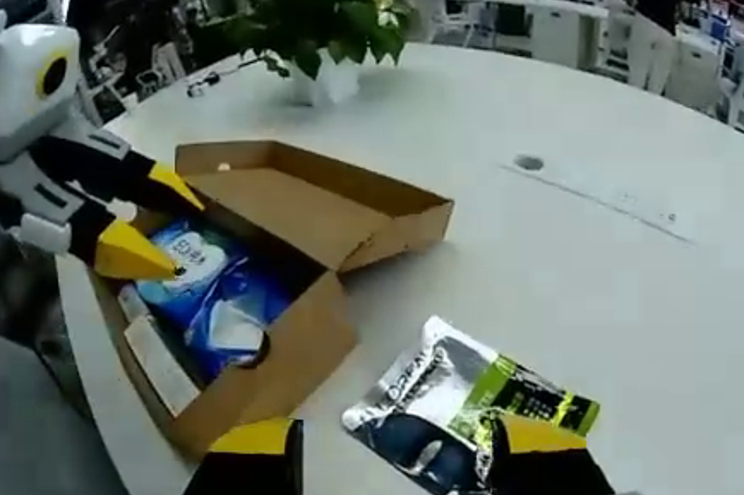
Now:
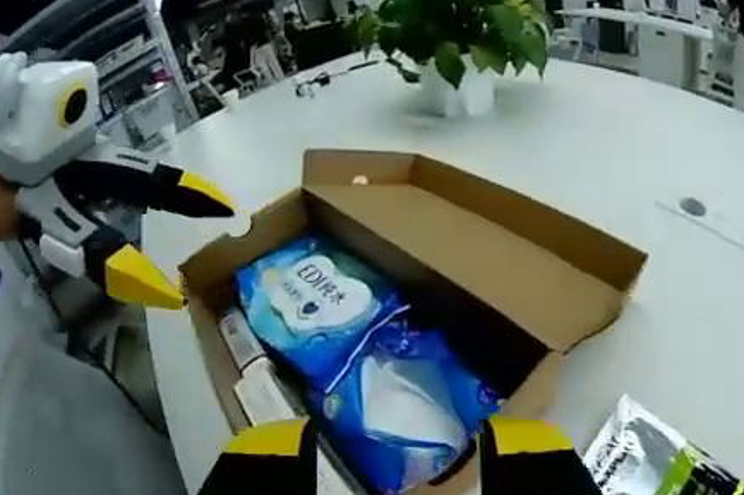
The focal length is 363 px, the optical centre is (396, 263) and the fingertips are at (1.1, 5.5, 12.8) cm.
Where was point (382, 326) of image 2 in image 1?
[227, 276]
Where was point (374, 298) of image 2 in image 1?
[226, 257]
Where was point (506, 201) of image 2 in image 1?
[327, 168]
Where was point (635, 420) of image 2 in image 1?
[444, 338]
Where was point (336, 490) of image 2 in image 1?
[188, 390]
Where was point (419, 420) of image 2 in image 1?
[248, 338]
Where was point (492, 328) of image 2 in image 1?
[301, 264]
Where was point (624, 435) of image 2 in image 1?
[434, 351]
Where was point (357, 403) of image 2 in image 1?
[205, 331]
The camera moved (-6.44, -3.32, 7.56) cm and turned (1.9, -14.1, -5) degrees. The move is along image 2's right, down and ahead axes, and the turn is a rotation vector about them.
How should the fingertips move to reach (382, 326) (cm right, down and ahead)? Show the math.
Same point in image 1: (227, 276)
Lens distortion: too large to triangulate
Depth ≈ 25.4 cm
Right of the camera = (x - centre x) * depth / focal length = (382 - 396) * 25.4 / 363 = -1.0 cm
Down from the camera = (y - centre y) * depth / focal length = (326 - 263) * 25.4 / 363 = 4.4 cm
Offset = (right, down, depth) - fingertips = (-1.0, 4.4, 25.4) - (1.1, 5.5, 12.8) = (-2.1, -1.1, 12.6) cm
If I closed now, would that point be between the fingertips? no
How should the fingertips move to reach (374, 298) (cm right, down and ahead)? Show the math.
Same point in image 1: (226, 257)
Lens distortion: too large to triangulate
Depth ≈ 28.6 cm
Right of the camera = (x - centre x) * depth / focal length = (374 - 396) * 28.6 / 363 = -1.7 cm
Down from the camera = (y - centre y) * depth / focal length = (298 - 263) * 28.6 / 363 = 2.8 cm
Offset = (right, down, depth) - fingertips = (-1.7, 2.8, 28.6) - (1.1, 5.5, 12.8) = (-2.8, -2.7, 15.8) cm
If I closed now, would that point be between the fingertips? no
